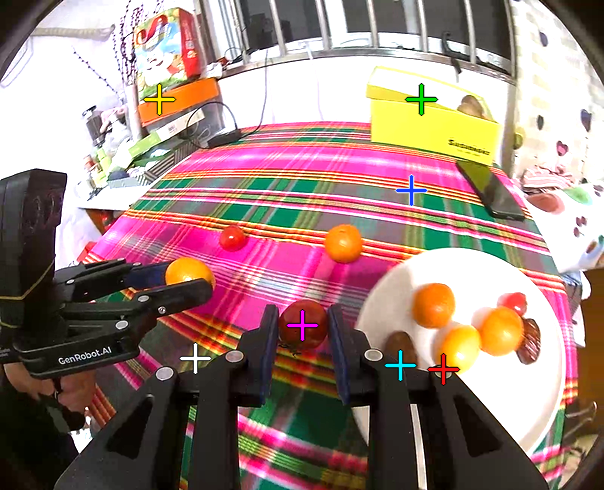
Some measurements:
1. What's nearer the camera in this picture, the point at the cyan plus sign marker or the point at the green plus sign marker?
the point at the cyan plus sign marker
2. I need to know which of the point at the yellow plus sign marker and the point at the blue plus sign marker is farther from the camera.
the point at the yellow plus sign marker
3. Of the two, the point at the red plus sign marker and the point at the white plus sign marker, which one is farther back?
the point at the white plus sign marker
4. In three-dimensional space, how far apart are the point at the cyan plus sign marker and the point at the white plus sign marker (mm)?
about 167 mm
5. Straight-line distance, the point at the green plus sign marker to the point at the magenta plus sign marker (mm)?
about 438 mm
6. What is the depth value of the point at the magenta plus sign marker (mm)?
about 106 mm
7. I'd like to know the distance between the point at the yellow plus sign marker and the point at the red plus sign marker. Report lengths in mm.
about 853 mm
